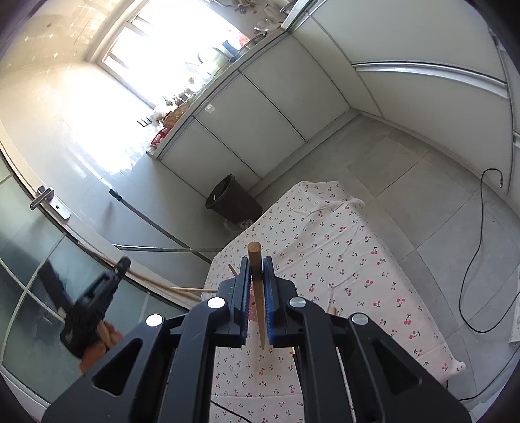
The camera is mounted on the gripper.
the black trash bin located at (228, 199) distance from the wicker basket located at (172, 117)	29 inches.
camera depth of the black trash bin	45 inches.
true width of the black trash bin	8 inches.
